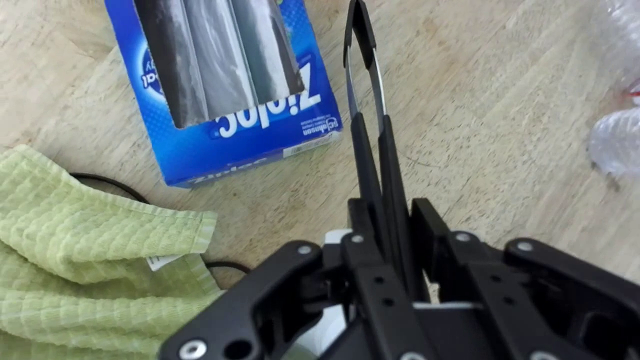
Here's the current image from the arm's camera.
> Give the depth of pixel (x=293, y=230) relative to the camera. I need it in centimeters. Roughly is fine. Answer in a sentence.
Along the camera's viewing axis, pixel (x=293, y=230) is 32 cm out.
> Work out how far pixel (x=97, y=243) is from pixel (x=452, y=252). I need it in centimeters. Roughly is fine. Answer in a sentence.
The estimated distance from pixel (x=452, y=252) to pixel (x=97, y=243) is 24 cm.
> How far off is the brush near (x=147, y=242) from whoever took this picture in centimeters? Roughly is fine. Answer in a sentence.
I don't see the brush anywhere in the frame.
> Do you have the box in sight? Reply YES or NO.
YES
